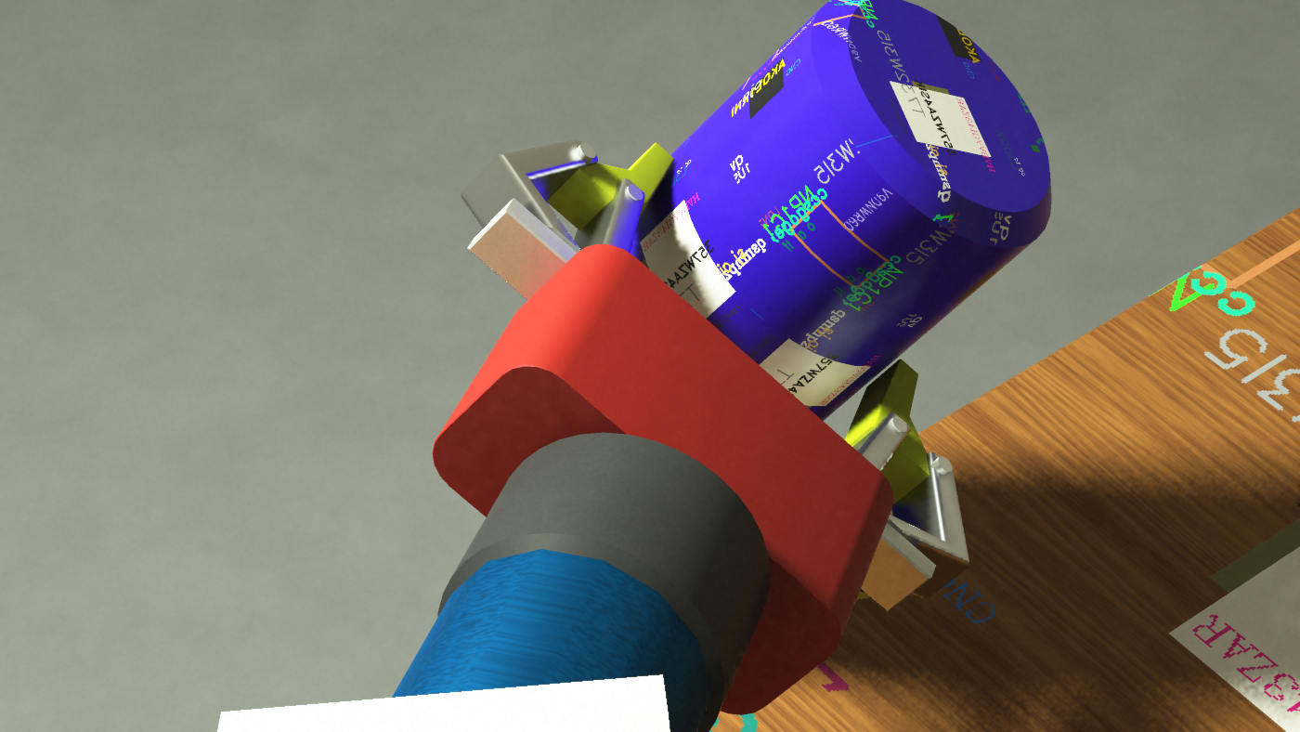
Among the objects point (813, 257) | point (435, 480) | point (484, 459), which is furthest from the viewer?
point (435, 480)

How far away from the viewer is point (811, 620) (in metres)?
0.647

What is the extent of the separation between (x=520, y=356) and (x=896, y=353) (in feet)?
0.427

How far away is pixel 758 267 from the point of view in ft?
2.324

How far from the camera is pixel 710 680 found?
60.8 cm

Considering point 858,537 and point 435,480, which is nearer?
point 858,537

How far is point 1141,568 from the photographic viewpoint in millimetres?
820

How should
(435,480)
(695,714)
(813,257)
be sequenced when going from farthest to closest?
(435,480), (813,257), (695,714)

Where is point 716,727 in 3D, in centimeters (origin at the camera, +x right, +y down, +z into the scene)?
(1.7, 9.5, 78.5)

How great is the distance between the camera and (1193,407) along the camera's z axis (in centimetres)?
86.4

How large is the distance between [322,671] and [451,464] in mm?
965

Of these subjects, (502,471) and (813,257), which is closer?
(502,471)

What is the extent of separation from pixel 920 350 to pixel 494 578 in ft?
3.856

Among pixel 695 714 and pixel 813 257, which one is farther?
pixel 813 257

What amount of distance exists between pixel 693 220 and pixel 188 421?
1.060 meters

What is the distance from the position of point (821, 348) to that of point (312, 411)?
1.050 metres

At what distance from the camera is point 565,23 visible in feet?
6.554

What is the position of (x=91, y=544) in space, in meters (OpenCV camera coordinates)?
(-0.312, 0.100, 1.671)

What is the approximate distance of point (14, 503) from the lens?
5.568 ft

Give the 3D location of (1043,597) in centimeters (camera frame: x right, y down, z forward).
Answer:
(10.7, 6.3, 81.4)

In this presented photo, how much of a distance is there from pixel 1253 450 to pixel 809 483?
23.0 centimetres

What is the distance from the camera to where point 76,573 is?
1.656m

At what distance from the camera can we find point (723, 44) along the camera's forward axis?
1.975 metres
